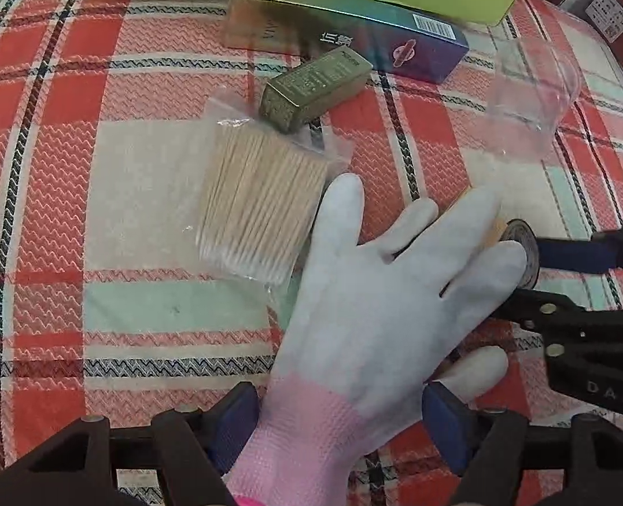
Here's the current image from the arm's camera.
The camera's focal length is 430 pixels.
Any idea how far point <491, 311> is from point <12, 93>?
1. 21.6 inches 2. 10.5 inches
2
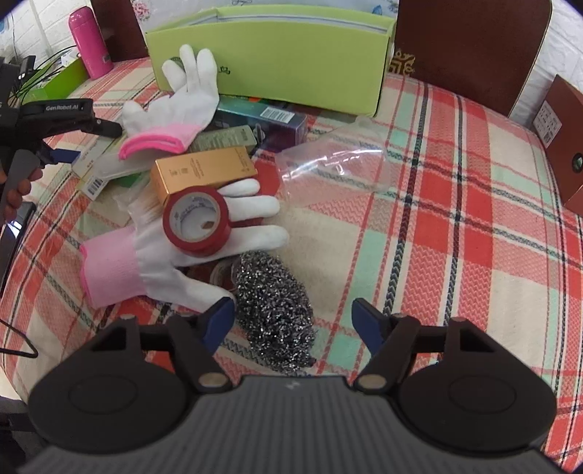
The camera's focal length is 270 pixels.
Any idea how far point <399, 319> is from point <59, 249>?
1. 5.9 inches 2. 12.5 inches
2
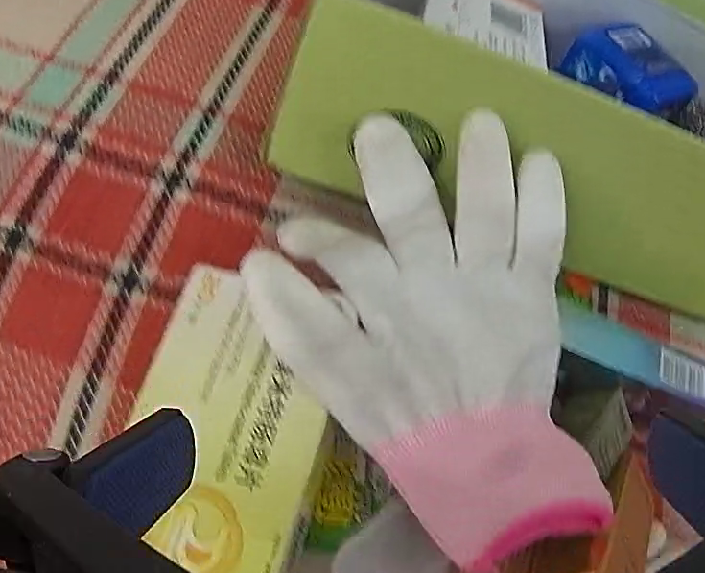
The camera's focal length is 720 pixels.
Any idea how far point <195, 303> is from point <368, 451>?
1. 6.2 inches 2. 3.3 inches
2
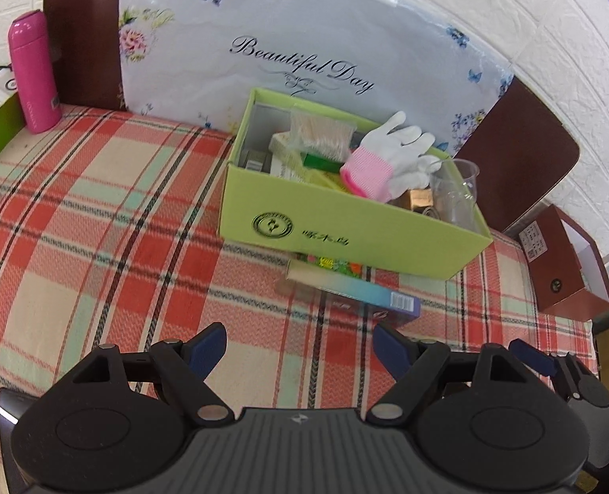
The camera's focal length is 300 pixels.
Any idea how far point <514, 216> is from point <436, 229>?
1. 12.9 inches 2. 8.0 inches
1
